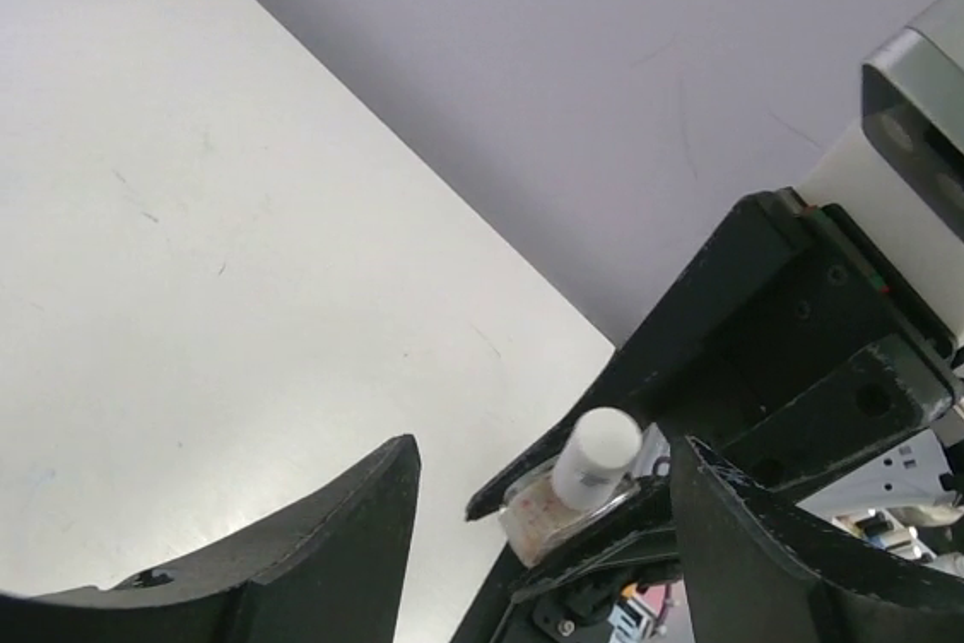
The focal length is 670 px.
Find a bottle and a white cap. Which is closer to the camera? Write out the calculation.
Bottle: at (552, 501), depth: about 18.0 cm
White cap: at (602, 447), depth: about 15.8 cm
Comparison: 15.8 < 18.0
Closer to the camera: white cap
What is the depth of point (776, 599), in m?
0.08
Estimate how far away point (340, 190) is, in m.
0.68
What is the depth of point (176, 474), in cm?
47.8
